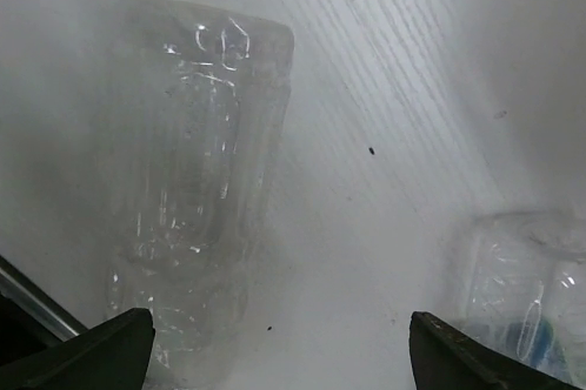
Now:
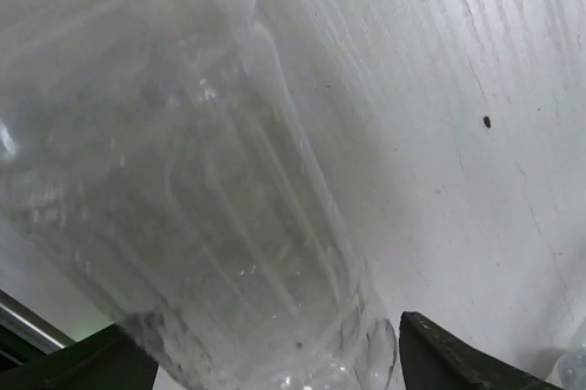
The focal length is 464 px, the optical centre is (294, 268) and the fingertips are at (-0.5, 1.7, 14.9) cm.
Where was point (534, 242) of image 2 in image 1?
[422, 232]
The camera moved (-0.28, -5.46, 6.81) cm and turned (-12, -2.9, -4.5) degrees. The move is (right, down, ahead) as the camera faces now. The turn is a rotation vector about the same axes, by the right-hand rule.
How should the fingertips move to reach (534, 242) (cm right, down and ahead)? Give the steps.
In image 1: (422, 232)
Lens distortion: small
With the camera's turn undone = (422, 232) rotated by (12, 2.9, 4.5) degrees = (460, 142)
Parallax in y = 142 - 242 = -100 px
Pixels from centre = 142 - 268 = -126 px
Depth = (focal length × move down - pixels from centre × move ahead) / parallax = (464 × (-5.46) - (-126) × 6.81) / (-100) = (-2533.44 - (-858.06)) / (-100) = -1675.38 / (-100) = 16.8 cm
Right of the camera = (x - centre x) × depth / focal length = (534 - 294) × 16.8 / 464 = 8.7 cm
Down from the camera = (y - centre y) × depth / focal length = (242 - 268) × 16.8 / 464 = -0.9 cm
From the fingertips = (right, down, depth) - fingertips = (8.7, -0.9, 16.8) - (-0.5, 1.7, 14.9) = (9.2, -2.6, 1.9) cm
Would the fingertips close on that exact spot? no
